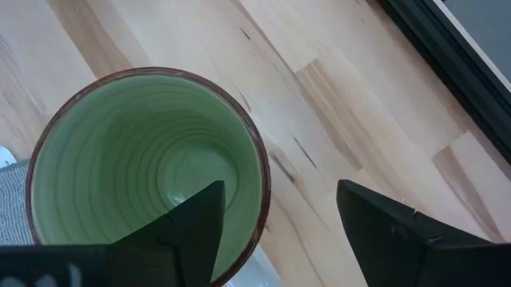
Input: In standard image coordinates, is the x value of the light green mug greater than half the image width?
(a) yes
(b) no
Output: b
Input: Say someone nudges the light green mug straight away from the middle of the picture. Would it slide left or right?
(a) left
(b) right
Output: a
